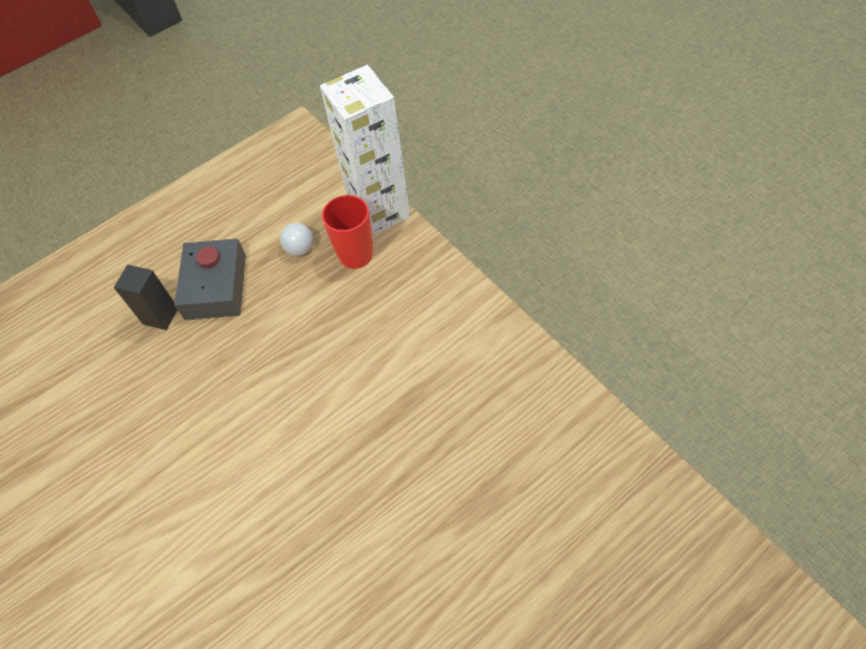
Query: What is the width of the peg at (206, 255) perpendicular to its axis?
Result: 26 millimeters
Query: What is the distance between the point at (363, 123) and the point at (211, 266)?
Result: 256 millimeters
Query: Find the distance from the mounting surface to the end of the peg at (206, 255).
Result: 9 millimeters
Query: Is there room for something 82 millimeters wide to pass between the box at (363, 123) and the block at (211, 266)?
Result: yes
